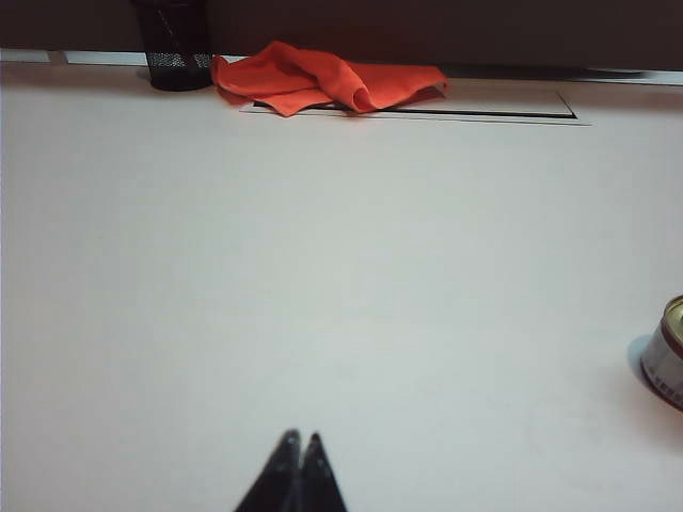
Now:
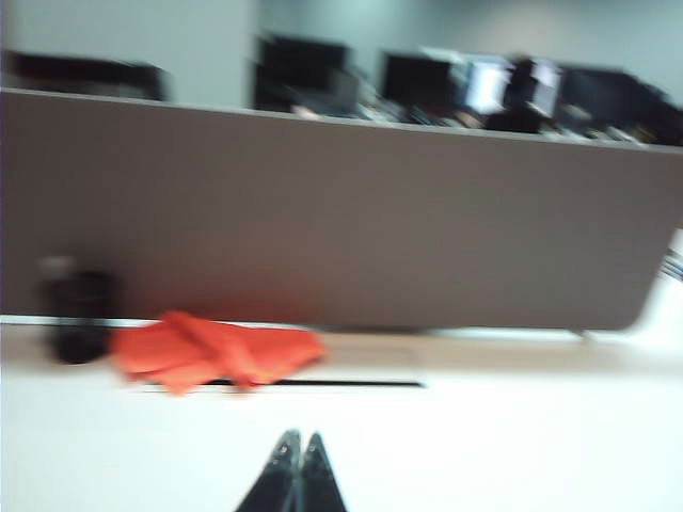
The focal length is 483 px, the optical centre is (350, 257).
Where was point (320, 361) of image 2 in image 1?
[447, 95]
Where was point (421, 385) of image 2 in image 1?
[573, 117]
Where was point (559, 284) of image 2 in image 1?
out of view
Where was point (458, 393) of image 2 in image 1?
[623, 124]
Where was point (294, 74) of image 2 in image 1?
out of view
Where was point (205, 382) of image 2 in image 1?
[315, 106]
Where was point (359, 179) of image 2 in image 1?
out of view
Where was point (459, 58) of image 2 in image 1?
out of view
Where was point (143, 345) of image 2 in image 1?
[247, 74]
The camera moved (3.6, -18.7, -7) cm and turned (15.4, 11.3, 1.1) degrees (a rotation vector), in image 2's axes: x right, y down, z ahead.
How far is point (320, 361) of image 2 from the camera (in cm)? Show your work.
Same point in image 1: (447, 95)
Lens distortion: small
Corrected for the turn = (447, 95) rotated by (-15.4, -11.3, -1.1) degrees = (346, 232)
Disparity in y = 232 - 361 = -129 px
Pixels from centre = 232 - 257 = -25 px
Depth = (focal length * move down - pixels from centre * move ahead) / disparity = (483 * (-18.7) - (-25) * (-7)) / (-129) = (-9032.1 - 175) / (-129) = -9207.1 / (-129) = 71.4 cm
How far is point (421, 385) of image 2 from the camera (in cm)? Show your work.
Same point in image 1: (573, 117)
Lens distortion: small
Corrected for the turn = (573, 117) rotated by (-15.4, -11.3, -1.1) degrees = (458, 253)
Disparity in y = 253 - 385 = -132 px
Pixels from centre = 253 - 257 = -4 px
Depth = (focal length * move down - pixels from centre * move ahead) / disparity = (483 * (-18.7) - (-4) * (-7)) / (-132) = (-9032.1 - 28) / (-132) = -9060.1 / (-132) = 68.6 cm
